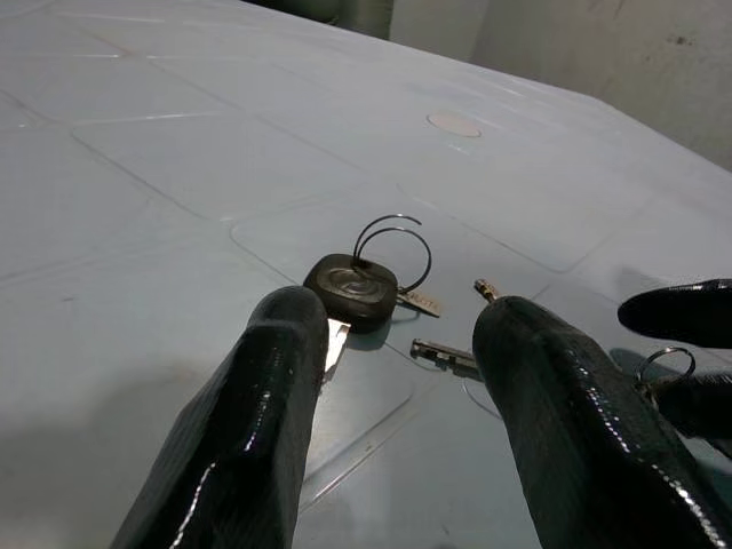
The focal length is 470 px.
Comparing how far the black-headed key at pixel 351,283 and point 679,31 are from the camera, the farther is point 679,31.
Checking point 603,402 against point 318,133, the farther from the camera turns out to be point 318,133.
The black-headed key at pixel 351,283 and point 264,407 are 107mm apart.
The camera sees point 264,407 at a depth of 64mm.
Ranking point 61,41 and point 702,85 by depth, the farther comes out as point 702,85.
Point 308,320 is at a depth of 88mm.
The 3D distance between point 318,133 and point 61,41 comes to 197mm.
